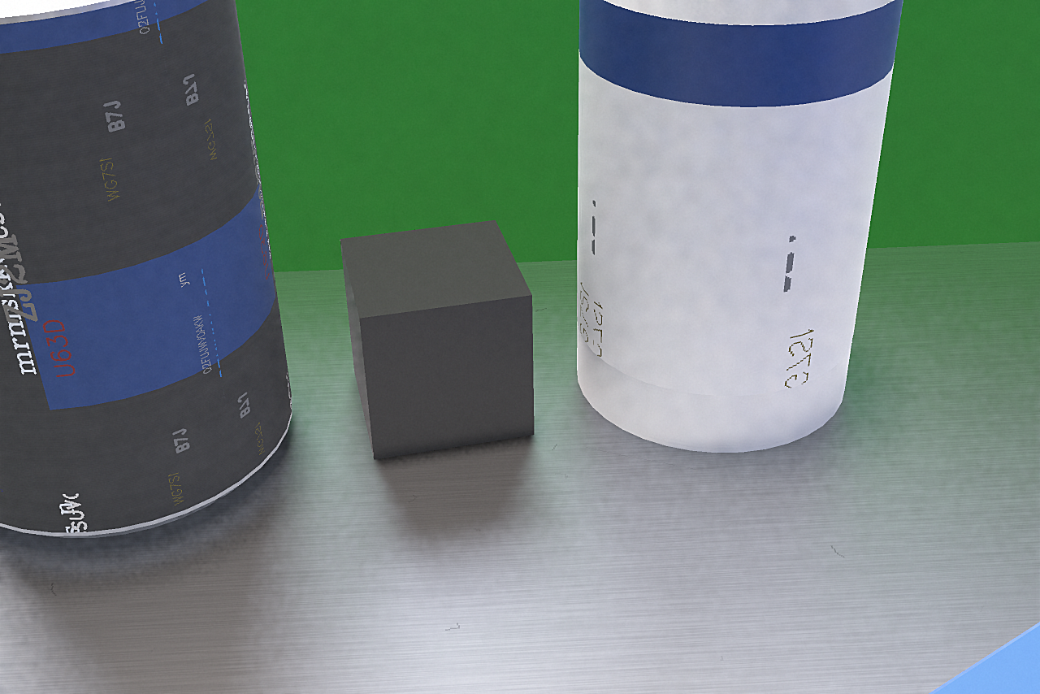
what is distance of pixel (100, 50) to the camera
(Unit: cm) Use a full sentence.

The distance from the camera to pixel (100, 50) is 20 centimetres.

depth from camera for the block at (439, 337)
(Unit: cm) Use a full sentence.

The distance between the camera and the block at (439, 337) comes out to 25 centimetres.

Estimate the depth separation of pixel (873, 257) relative to pixel (764, 579). (Unit: cm) Use a full sentence.

The distance from the camera to pixel (873, 257) exceeds that to pixel (764, 579) by 11 centimetres.

What's the camera's distance to pixel (32, 319) in cm? Use a full sentence.

The distance from the camera to pixel (32, 319) is 21 centimetres.

Give an estimate of the distance between pixel (764, 579) and the block at (439, 337). (Unit: cm) Use a full sentence.

The straight-line distance between pixel (764, 579) and the block at (439, 337) is 8 centimetres.

